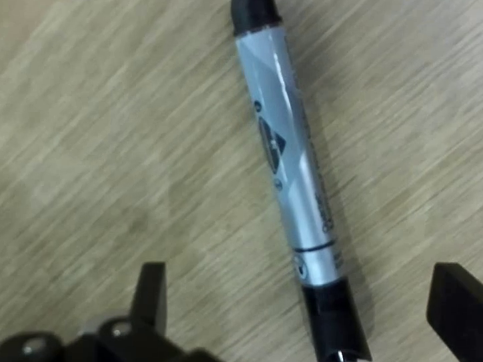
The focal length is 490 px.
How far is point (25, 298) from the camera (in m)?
0.18
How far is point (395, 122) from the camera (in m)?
0.17
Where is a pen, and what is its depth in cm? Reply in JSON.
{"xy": [341, 346], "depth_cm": 17.2}
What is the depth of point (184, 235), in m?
0.18
